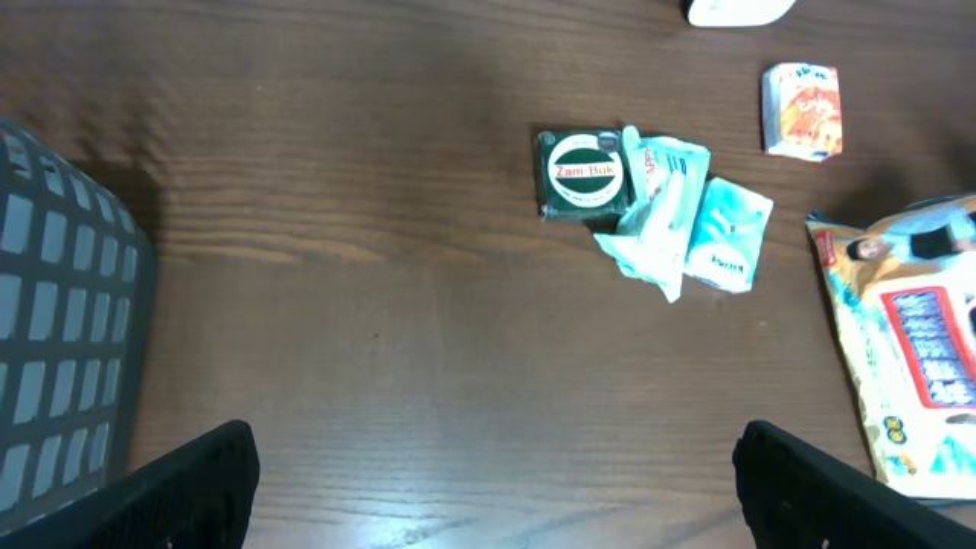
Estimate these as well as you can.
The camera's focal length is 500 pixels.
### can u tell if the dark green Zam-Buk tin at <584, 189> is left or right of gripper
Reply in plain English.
For alignment with the dark green Zam-Buk tin at <584, 189>, the direction of travel is right.

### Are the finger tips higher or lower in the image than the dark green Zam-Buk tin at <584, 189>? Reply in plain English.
The finger tips are lower in the image.

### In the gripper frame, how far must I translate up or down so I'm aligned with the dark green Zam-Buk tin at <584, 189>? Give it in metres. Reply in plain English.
The gripper's vertical error to the dark green Zam-Buk tin at <584, 189>, expressed in its own frame, is 0.030 m down.

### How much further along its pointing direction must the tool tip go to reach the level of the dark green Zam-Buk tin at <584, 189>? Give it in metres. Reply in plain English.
The gripper's remaining advance to be level with the dark green Zam-Buk tin at <584, 189> is 0.281 m.

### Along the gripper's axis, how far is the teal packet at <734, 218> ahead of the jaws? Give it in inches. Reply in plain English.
The gripper's remaining advance to be level with the teal packet at <734, 218> is 10.8 in.

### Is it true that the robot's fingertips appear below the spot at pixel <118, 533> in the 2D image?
No.

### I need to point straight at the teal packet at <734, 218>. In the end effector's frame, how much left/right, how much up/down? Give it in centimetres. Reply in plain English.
The sideways and vertical offset from the gripper's axis to the teal packet at <734, 218> is 17.8 cm to the right and 4.9 cm down.

